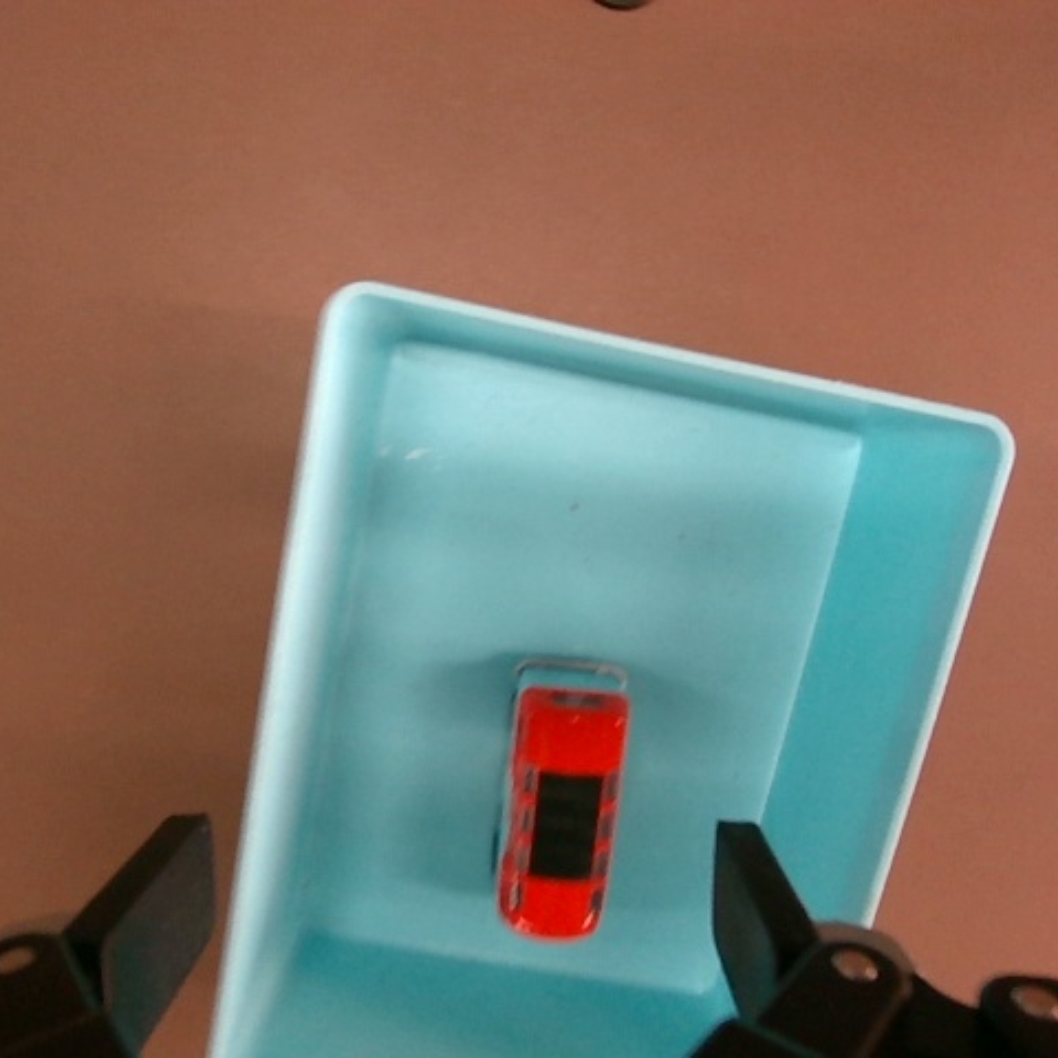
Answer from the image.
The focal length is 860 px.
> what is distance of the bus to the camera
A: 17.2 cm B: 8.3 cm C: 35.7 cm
C
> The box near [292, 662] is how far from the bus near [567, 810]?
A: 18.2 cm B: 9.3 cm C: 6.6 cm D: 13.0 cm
D
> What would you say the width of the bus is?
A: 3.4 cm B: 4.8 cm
B
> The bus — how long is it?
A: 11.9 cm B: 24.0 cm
A
